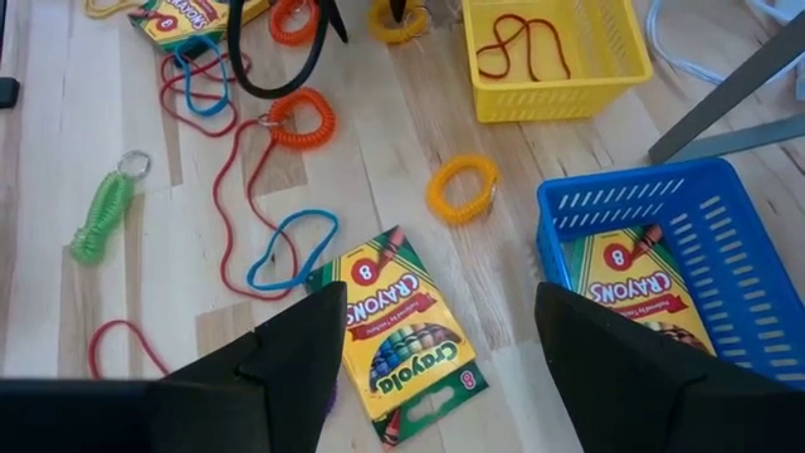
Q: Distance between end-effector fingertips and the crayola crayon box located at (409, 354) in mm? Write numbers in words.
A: One hundred forty-five millimetres.
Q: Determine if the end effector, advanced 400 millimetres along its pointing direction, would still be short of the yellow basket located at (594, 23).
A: No.
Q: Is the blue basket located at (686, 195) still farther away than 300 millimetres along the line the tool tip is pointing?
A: No.
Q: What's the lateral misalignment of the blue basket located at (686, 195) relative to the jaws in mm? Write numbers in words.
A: One hundred sixty-two millimetres to the right.
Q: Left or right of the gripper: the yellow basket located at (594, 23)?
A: Right.
